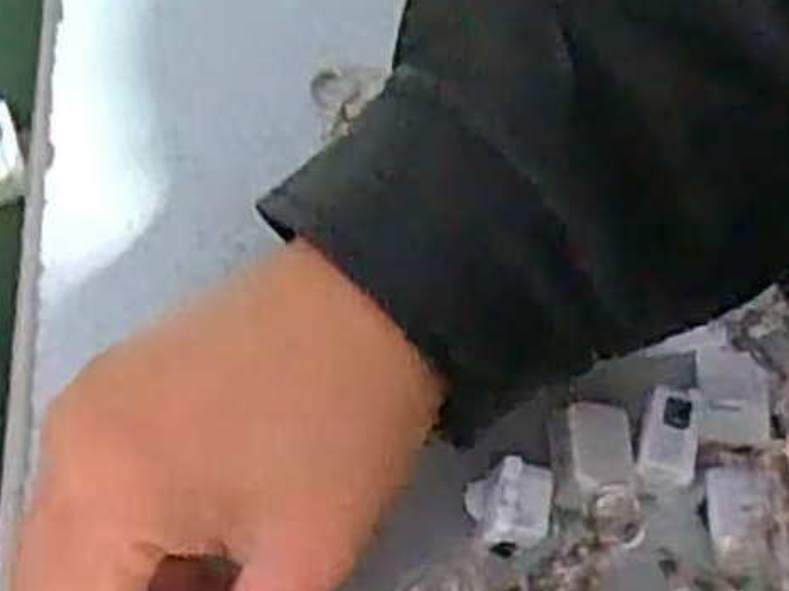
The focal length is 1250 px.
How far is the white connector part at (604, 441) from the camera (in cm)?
32.4
